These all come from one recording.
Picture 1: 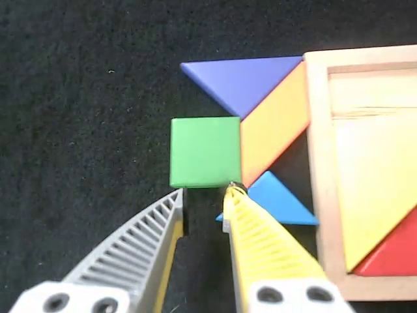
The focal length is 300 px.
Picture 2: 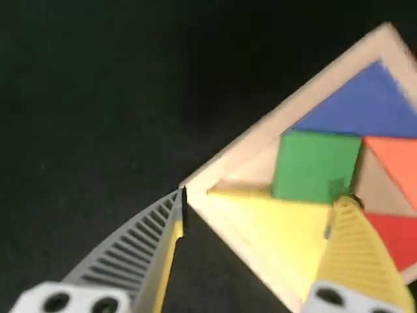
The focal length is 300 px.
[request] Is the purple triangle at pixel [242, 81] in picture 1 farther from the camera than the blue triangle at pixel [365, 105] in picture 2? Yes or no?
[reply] Yes
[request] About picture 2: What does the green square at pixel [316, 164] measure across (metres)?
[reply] ~0.036 meters
